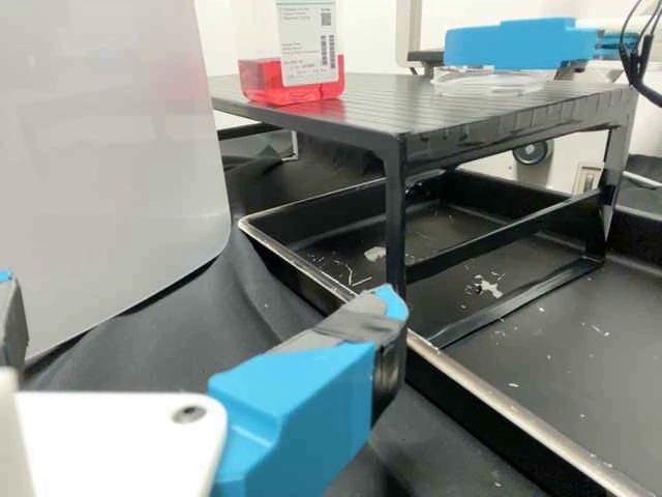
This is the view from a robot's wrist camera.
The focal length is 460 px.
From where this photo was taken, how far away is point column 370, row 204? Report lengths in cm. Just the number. 53.6
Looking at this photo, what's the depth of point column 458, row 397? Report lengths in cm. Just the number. 24.1
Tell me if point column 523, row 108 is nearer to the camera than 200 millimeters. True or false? false
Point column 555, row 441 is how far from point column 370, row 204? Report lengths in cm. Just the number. 37.1
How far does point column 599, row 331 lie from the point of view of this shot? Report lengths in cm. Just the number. 33.4
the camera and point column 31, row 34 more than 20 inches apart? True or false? false
